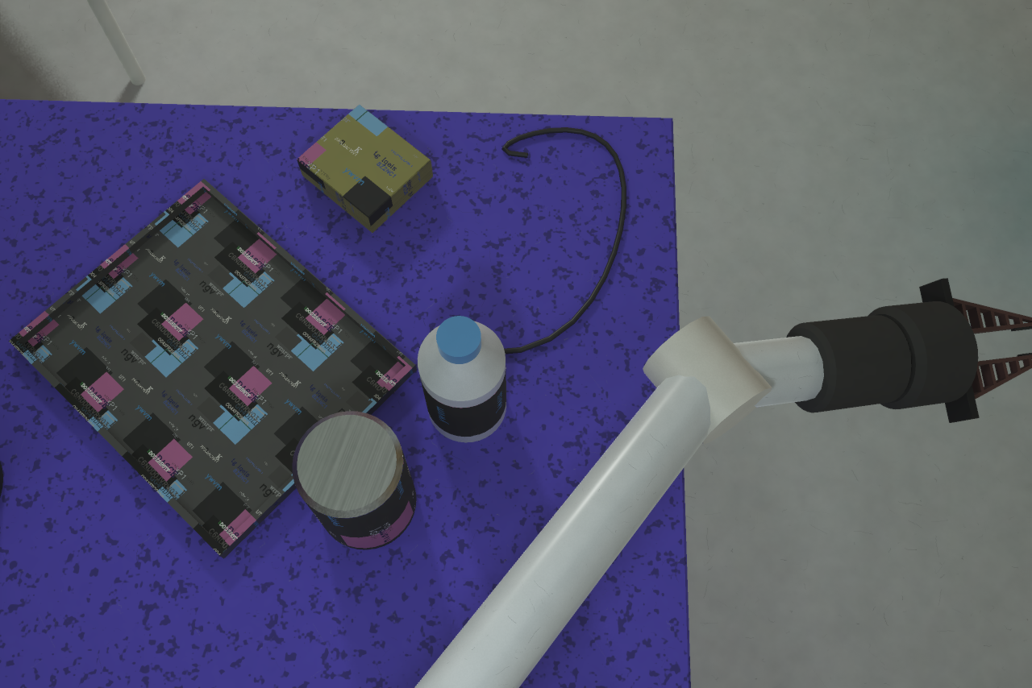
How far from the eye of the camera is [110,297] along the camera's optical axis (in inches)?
33.47

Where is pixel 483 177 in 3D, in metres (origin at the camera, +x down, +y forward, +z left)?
(-0.145, 0.899, 0.028)

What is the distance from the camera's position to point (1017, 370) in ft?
2.298

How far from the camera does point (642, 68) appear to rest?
2008 millimetres

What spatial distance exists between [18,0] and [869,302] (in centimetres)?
175.0

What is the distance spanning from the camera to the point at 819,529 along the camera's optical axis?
165.9 cm

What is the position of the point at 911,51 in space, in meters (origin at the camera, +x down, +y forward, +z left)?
(-0.575, 2.026, -0.775)

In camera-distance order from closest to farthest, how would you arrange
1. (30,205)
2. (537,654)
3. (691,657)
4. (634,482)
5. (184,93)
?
(537,654) < (634,482) < (30,205) < (691,657) < (184,93)

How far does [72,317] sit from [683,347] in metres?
0.518

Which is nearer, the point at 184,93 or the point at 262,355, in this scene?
the point at 262,355

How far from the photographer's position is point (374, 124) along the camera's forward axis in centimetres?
88.7

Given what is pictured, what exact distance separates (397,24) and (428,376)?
1494mm

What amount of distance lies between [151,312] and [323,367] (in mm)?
152

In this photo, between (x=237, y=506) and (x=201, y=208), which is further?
(x=201, y=208)

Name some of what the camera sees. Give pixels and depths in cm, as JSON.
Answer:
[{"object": "box", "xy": [365, 167], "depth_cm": 87.1}, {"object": "tray", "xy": [210, 361], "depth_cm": 82.9}]

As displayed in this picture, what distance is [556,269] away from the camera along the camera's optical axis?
865mm

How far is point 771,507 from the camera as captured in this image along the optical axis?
1673 mm

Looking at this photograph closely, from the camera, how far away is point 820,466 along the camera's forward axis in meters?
1.699
